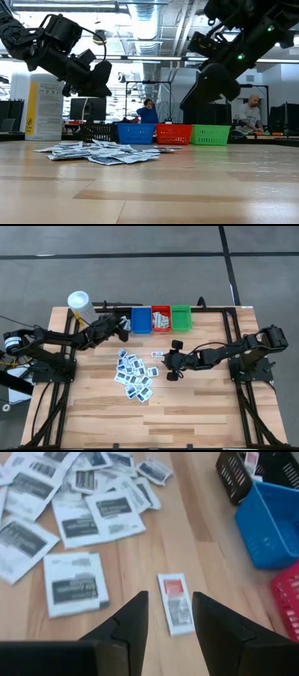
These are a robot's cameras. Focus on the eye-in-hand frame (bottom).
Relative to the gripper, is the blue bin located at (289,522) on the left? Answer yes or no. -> no
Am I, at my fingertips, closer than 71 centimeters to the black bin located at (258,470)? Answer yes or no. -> yes
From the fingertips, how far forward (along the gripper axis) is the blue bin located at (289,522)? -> 10.0 inches or so.
